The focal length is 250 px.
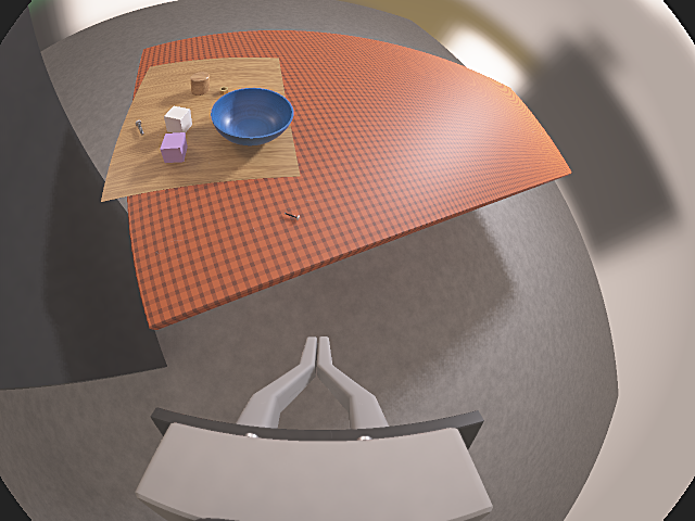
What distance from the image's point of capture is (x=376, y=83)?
1.764 feet

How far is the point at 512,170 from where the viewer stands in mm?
644

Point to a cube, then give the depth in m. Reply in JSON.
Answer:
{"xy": [174, 148], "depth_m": 0.273}

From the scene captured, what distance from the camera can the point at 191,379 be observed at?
0.842m

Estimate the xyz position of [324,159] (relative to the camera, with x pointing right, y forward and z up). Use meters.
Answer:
(-0.038, 0.391, 0.165)

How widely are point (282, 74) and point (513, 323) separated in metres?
1.985

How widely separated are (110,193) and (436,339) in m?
1.447

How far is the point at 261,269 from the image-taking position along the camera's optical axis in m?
0.300

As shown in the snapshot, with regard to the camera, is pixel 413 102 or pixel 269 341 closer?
pixel 413 102

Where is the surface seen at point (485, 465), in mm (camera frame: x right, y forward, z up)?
(927, 1134, -1371)

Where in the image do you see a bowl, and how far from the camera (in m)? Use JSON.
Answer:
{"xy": [251, 115], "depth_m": 0.365}

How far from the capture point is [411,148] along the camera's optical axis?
18.91 inches

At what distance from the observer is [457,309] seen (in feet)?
4.660

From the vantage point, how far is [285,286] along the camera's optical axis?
1121 millimetres

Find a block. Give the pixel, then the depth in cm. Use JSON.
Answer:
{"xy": [178, 119], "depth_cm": 28.4}

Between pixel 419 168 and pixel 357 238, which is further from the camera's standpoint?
pixel 419 168

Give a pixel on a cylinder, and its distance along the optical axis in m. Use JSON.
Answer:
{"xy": [200, 83], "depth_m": 0.325}

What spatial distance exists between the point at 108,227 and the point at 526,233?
2.952 m

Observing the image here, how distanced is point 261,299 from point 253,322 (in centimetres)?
11.1

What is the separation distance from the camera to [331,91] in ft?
1.521

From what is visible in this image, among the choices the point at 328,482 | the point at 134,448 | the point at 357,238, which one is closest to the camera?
the point at 328,482
